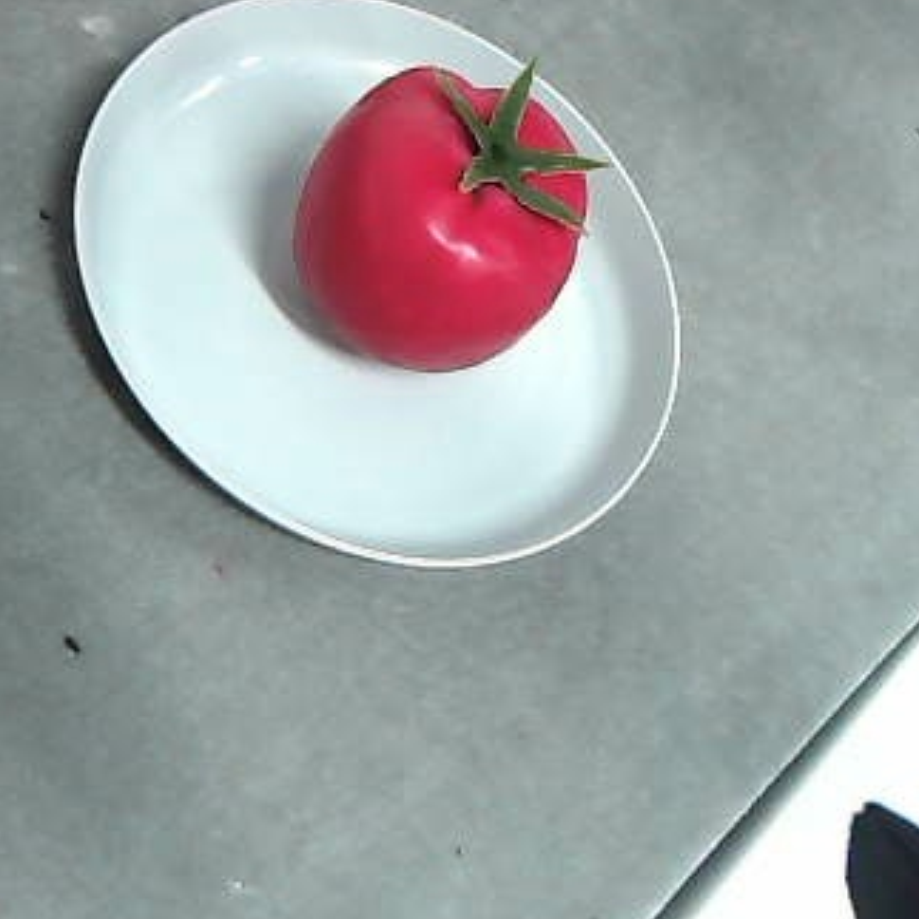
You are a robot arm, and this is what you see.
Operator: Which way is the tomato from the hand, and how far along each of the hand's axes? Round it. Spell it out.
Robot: Right: zero inches; up: one inch; forward: nine inches
